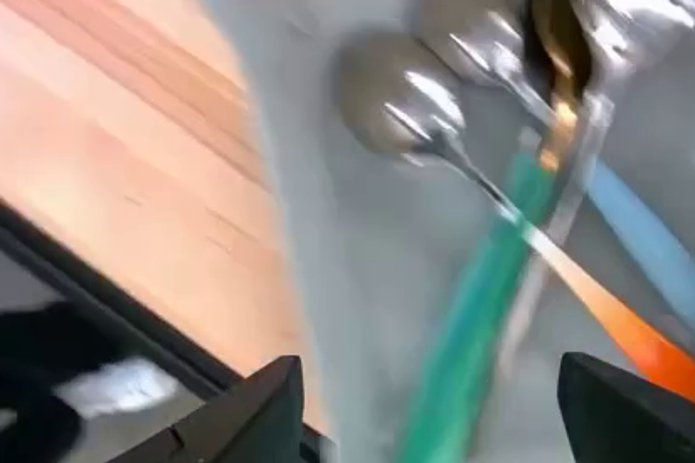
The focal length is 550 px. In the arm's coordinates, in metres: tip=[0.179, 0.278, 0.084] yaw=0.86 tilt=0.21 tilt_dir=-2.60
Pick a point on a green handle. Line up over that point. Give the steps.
Green handle: at (455, 377)
Where the gripper would land: (469, 283)
Offset right in the image ≈ -0.003 m
Offset up in the image ≈ -0.032 m
Image right, in the arm's axes = (cos(yaw), sin(yaw)) = (cos(0.86), sin(0.86)) = (0.652, 0.758)
Image up, in the arm's axes = (-sin(yaw), cos(yaw)) = (-0.758, 0.652)
Move = offset right × image right + offset up × image up = -0.003 × (0.652, 0.758) + (-0.032) × (-0.758, 0.652) = (0.022, -0.023) m
New position = tip + move = (0.179, 0.278) + (0.022, -0.023) = (0.201, 0.255) m
Distance to move = √(0.022² + (-0.023)²) = 0.032 m
Already lined up (within 0.02 m)? 0.032 ≥ 0.02, so no
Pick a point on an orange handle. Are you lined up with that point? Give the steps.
Orange handle: at (668, 367)
Where the gripper would land: (469, 283)
Offset right in the image ≈ 0.065 m
Offset up in the image ≈ -0.025 m
Image right, in the arm's axes = (cos(yaw), sin(yaw)) = (cos(0.86), sin(0.86)) = (0.652, 0.758)
Image up, in the arm's axes = (-sin(yaw), cos(yaw)) = (-0.758, 0.652)
Move = offset right × image right + offset up × image up = 0.065 × (0.652, 0.758) + (-0.025) × (-0.758, 0.652) = (0.061, 0.033) m
New position = tip + move = (0.179, 0.278) + (0.061, 0.033) = (0.240, 0.311) m
Distance to move = √(0.061² + 0.033²) = 0.069 m
Lined up (within 0.02 m)? 0.069 ≥ 0.02, so no
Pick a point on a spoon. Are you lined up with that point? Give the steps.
Spoon: at (396, 85)
Where the gripper would land: (469, 283)
Offset right in the image ≈ -0.023 m
Offset up in the image ≈ 0.061 m
Image right, in the arm's axes = (cos(yaw), sin(yaw)) = (cos(0.86), sin(0.86)) = (0.652, 0.758)
Image up, in the arm's axes = (-sin(yaw), cos(yaw)) = (-0.758, 0.652)
Move = offset right × image right + offset up × image up = -0.023 × (0.652, 0.758) + 0.061 × (-0.758, 0.652) = (-0.061, 0.022) m
New position = tip + move = (0.179, 0.278) + (-0.061, 0.022) = (0.118, 0.300) m
Distance to move = √((-0.061)² + 0.022²) = 0.065 m
Lined up (within 0.02 m)? 0.065 ≥ 0.02, so no
